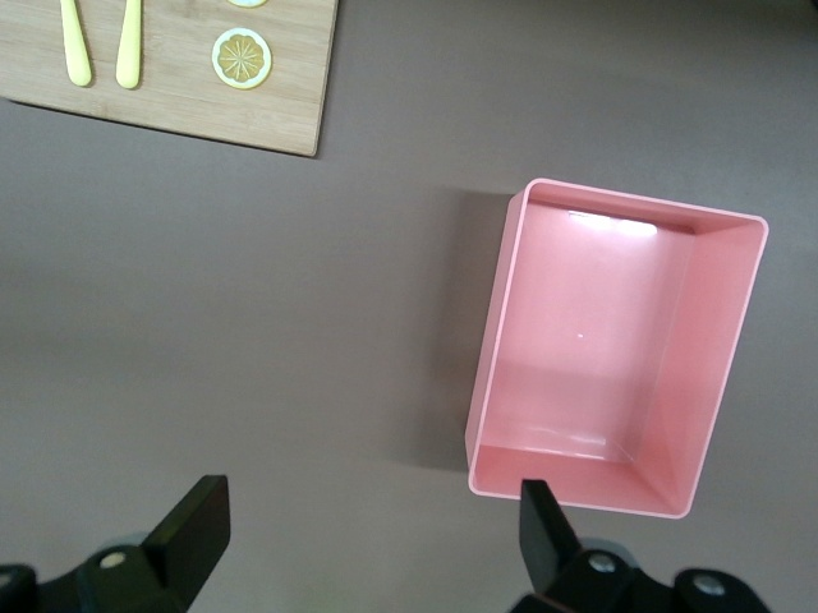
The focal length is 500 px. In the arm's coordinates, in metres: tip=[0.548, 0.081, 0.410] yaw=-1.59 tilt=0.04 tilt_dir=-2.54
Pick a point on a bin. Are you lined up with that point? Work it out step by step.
Bin: pixel (493, 345)
Where the gripper would land: (390, 306)
Gap right in the image ~ 0.104 m
Gap up in the image ~ -0.029 m
Image right, in the arm's axes = (cos(yaw), sin(yaw)) = (cos(-1.59), sin(-1.59)) = (-0.019, -1.000)
Image up, in the arm's axes = (-sin(yaw), cos(yaw)) = (1.000, -0.019)
Move = gap right * image right + gap up * image up = 0.104 * (-0.019, -1.000) + (-0.029) * (1.000, -0.019) = (-0.031, -0.103) m
Goal = tip + move = (0.548, 0.081) + (-0.031, -0.103) = (0.517, -0.022) m
Length of the move = sqrt((-0.031)**2 + (-0.103)**2) = 0.108 m
Lined up (within 0.02 m)? 0.108 >= 0.02, so no
